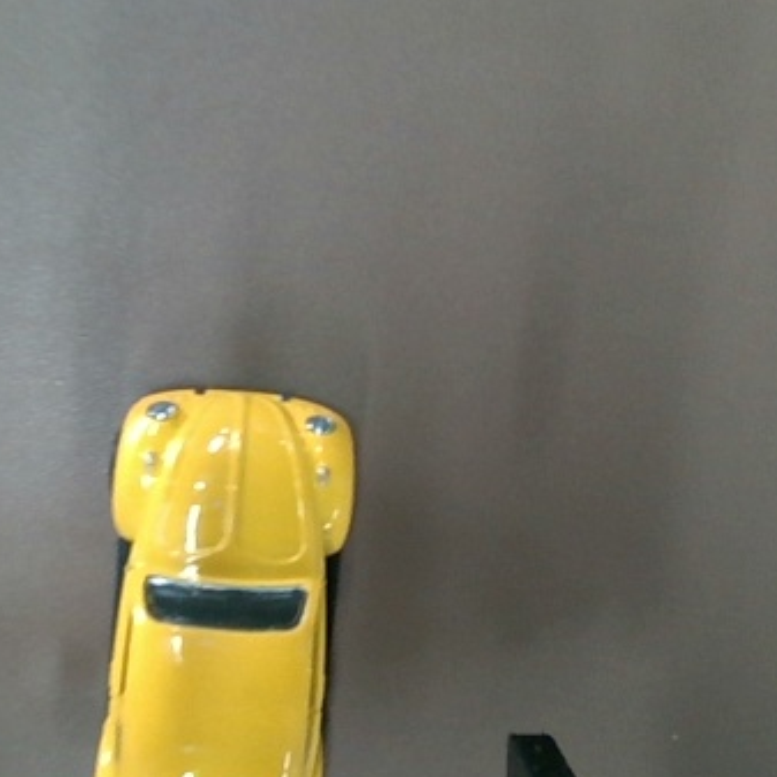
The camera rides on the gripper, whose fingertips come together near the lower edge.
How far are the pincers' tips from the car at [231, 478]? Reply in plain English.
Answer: The car at [231, 478] lies roughly 2.0 in from the fingertips.
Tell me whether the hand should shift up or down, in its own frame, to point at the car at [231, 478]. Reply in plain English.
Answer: In the gripper's own frame, pointing straight at the car at [231, 478] requires the gripper to move up.
